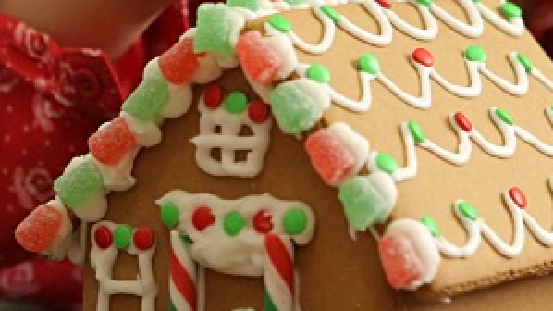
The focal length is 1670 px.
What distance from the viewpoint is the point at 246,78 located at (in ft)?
2.42

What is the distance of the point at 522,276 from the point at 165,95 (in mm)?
181

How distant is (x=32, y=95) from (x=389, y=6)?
414mm

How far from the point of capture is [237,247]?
29.1 inches

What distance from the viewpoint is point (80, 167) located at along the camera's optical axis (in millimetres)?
775

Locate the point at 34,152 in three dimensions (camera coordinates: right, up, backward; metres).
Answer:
(-0.17, 0.00, -1.16)

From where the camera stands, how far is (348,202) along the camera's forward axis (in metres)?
0.69

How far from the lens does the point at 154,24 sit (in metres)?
1.23

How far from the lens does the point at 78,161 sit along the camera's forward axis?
777 mm

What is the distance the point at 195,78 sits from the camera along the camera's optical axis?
0.75 metres

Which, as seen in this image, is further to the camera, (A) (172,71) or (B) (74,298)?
(B) (74,298)

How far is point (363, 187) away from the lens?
0.69 metres

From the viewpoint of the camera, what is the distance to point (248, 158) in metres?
0.74

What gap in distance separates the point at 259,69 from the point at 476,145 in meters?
0.11

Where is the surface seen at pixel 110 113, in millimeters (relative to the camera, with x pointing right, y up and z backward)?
(-113, 28, -1132)

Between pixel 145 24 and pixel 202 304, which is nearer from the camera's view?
pixel 202 304

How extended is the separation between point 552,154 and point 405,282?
0.50 ft

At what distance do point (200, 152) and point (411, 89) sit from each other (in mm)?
100

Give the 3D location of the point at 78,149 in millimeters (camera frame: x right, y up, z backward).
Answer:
(-138, 5, -1157)

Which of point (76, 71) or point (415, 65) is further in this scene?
point (76, 71)

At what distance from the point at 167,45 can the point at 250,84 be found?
0.51m
